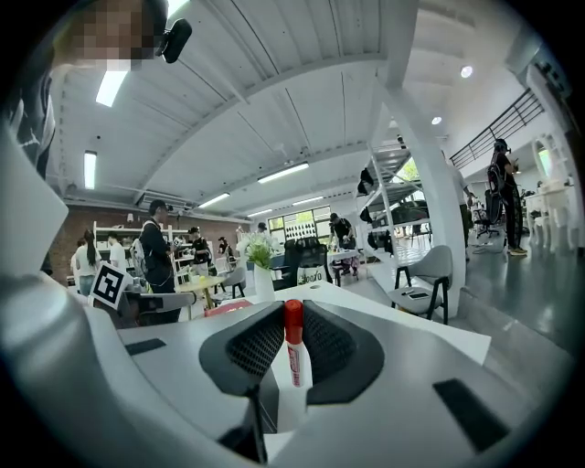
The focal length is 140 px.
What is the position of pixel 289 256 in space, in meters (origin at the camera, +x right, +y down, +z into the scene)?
(-0.055, 0.316, 1.938)

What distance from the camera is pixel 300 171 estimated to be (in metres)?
3.50

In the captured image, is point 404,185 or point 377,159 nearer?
point 404,185

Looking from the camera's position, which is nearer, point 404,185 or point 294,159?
point 404,185

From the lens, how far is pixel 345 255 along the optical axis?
2.64m

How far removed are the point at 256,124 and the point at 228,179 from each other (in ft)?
6.19

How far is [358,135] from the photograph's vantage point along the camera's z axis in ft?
7.54

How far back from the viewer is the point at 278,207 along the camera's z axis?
4371 millimetres

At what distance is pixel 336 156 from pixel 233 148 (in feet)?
6.98

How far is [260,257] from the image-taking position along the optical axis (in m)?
0.51

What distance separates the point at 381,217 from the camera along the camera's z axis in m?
2.01

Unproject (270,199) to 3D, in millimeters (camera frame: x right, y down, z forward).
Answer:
(-777, -1158, 4535)

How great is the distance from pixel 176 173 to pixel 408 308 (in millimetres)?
4135

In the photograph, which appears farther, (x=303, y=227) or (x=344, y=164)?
(x=303, y=227)

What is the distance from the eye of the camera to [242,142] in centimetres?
211.6

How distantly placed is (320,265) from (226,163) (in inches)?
108.26

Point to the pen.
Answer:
(293,361)

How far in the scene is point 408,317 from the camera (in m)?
0.29
